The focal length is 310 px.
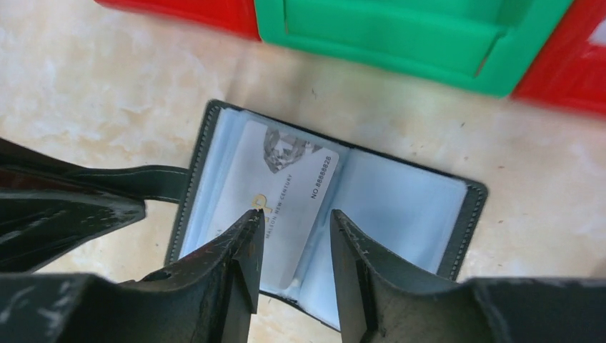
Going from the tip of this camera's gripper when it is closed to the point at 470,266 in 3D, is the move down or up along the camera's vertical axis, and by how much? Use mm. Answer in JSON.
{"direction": "down", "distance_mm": 29}

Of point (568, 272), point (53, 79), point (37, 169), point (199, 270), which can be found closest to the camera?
point (199, 270)

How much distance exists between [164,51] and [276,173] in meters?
0.126

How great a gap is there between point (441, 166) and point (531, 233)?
0.054 m

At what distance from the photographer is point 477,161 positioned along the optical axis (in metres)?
0.161

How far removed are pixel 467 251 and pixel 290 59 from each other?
0.148 m

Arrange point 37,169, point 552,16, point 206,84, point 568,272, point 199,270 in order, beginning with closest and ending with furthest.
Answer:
point 199,270
point 552,16
point 37,169
point 568,272
point 206,84

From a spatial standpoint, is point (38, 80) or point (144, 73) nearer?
point (144, 73)

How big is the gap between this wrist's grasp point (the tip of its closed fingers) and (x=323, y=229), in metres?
0.031

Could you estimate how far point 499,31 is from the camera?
11.6 cm

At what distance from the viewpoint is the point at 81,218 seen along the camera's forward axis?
0.138m

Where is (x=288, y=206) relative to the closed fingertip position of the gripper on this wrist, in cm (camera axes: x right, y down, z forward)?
(-0.4, -0.2, 2.4)

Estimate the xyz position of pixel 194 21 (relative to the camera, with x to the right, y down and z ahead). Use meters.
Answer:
(-0.062, -0.086, 0.174)

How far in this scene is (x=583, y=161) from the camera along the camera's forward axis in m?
0.148

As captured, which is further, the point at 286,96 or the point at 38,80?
the point at 38,80

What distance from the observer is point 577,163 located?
149mm

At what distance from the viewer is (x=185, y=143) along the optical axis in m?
0.209

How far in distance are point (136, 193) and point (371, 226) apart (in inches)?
4.79

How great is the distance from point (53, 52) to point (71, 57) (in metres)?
0.019

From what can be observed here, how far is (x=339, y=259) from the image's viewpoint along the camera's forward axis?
113 mm

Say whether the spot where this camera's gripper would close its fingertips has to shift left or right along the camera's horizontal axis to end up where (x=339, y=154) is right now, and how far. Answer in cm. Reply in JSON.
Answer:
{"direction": "right", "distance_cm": 2.4}

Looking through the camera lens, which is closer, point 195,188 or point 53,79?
point 195,188

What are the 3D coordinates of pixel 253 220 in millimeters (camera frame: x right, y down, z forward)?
(-20, 19, 123)

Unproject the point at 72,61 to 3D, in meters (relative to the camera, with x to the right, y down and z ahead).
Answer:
(-0.179, -0.087, 0.237)

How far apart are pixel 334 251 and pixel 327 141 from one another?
0.067m

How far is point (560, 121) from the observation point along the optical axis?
15.1 cm

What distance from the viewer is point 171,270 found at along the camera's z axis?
7.8 cm
